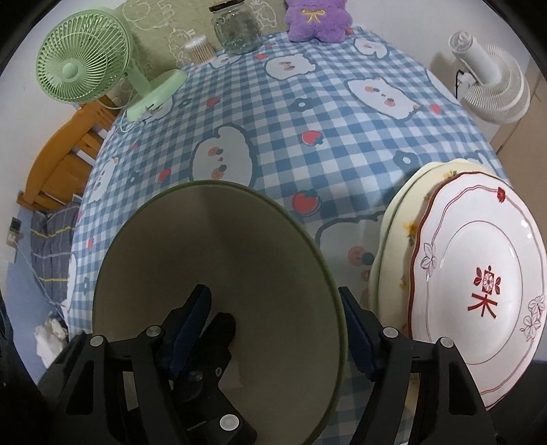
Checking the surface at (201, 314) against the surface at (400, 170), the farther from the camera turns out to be the surface at (400, 170).
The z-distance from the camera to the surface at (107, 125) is forty-three centimetres.
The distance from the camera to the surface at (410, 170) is sixteen centimetres.
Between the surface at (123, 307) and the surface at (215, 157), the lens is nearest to the surface at (123, 307).
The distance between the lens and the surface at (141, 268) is eleven centimetres.
